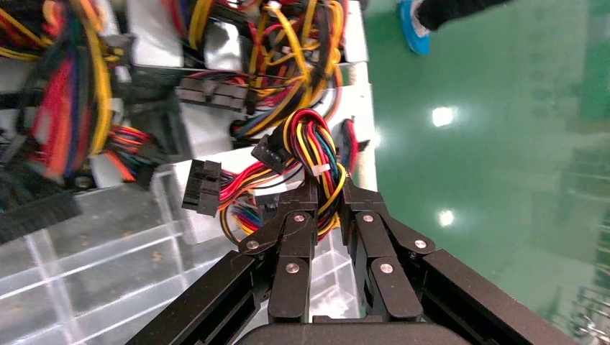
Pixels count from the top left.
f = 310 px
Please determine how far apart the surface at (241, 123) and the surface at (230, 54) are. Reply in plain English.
Approximately 5.8 centimetres.
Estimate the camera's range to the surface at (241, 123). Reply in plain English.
Close to 27.5 centimetres.
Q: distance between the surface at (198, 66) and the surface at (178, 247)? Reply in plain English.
My estimate is 23.9 centimetres.
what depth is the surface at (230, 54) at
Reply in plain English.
25.6 centimetres from the camera.
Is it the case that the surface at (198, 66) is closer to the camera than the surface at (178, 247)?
yes
